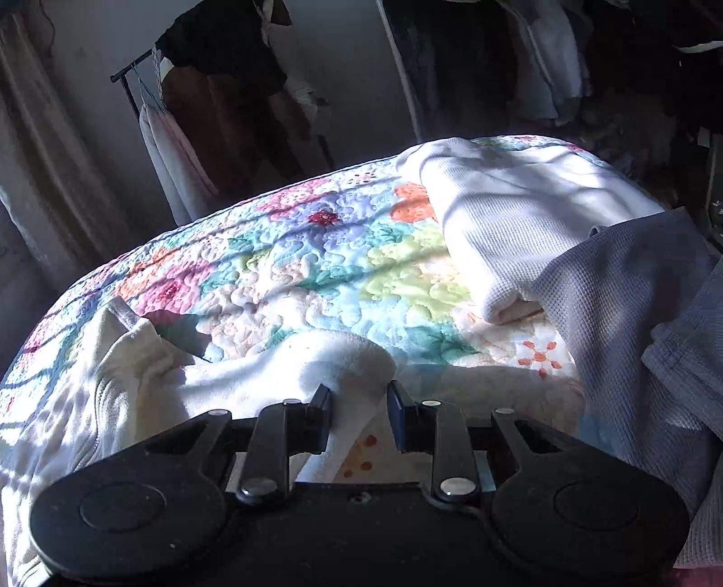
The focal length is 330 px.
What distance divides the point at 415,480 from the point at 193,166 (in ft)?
3.135

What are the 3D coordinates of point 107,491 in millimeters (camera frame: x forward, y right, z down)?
(45, -49, 35)

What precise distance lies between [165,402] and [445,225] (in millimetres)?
291

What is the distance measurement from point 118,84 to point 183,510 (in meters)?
1.380

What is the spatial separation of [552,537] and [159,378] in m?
0.302

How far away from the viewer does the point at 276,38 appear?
2.064ft

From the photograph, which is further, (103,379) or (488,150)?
(488,150)

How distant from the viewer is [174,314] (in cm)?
39.0

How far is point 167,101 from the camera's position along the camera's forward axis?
0.697 metres

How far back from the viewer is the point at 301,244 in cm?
41.3

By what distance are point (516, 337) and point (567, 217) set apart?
125 mm

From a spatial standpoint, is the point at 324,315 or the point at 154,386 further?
the point at 324,315

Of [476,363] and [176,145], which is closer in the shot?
[476,363]

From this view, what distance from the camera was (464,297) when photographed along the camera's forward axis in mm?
270

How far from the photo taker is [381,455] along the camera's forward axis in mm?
197

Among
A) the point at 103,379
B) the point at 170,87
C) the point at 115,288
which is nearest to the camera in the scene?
the point at 103,379

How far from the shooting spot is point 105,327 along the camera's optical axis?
0.988ft

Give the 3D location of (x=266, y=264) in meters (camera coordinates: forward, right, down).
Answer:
(0.412, -0.116, -0.061)

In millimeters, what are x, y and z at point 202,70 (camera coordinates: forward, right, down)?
(656, -417, -650)

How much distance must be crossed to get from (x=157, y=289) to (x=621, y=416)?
1.864 feet

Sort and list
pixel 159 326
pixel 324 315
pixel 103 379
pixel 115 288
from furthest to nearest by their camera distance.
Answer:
pixel 115 288, pixel 159 326, pixel 324 315, pixel 103 379

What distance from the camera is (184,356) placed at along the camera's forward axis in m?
0.307

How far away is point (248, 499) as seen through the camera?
5.4cm
